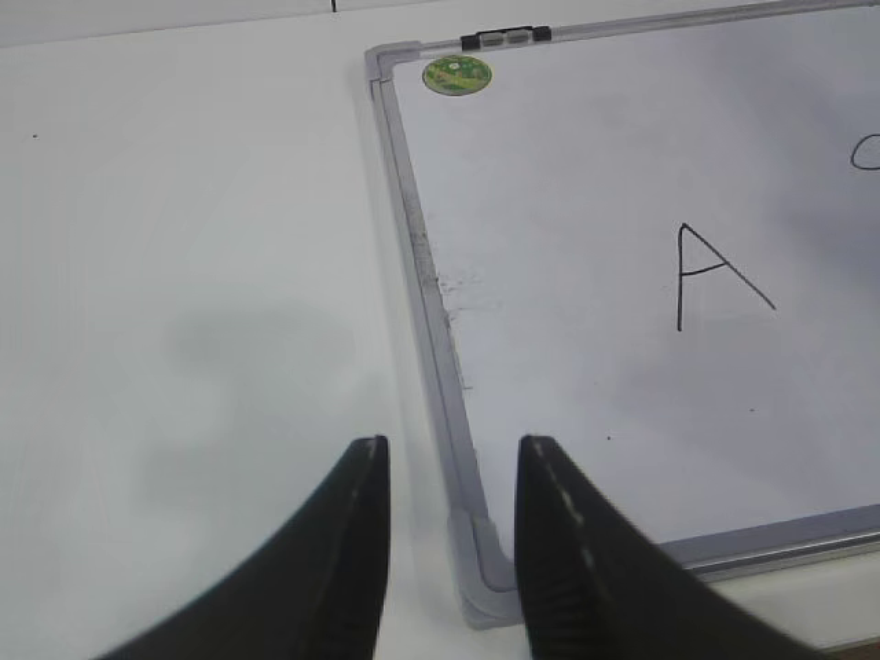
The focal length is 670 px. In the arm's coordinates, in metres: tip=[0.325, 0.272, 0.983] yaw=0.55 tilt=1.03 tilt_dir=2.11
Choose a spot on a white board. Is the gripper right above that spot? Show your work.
White board: at (564, 175)
Spot straight below the gripper: below the image
Offset right in the image ≈ 0.084 m
Offset up in the image ≈ 0.312 m
Image right, in the arm's axes = (cos(yaw), sin(yaw)) = (cos(0.55), sin(0.55)) = (0.853, 0.523)
Image up, in the arm's axes = (-sin(yaw), cos(yaw)) = (-0.523, 0.853)
Move = offset right × image right + offset up × image up = 0.084 × (0.853, 0.523) + 0.312 × (-0.523, 0.853) = (-0.092, 0.310) m
Goal = tip + move = (0.325, 0.272) + (-0.092, 0.310) = (0.233, 0.582) m
Length of the move = √((-0.092)² + 0.310²) = 0.323 m
Lined up (within 0.02 m)? 0.323 ≥ 0.02, so no
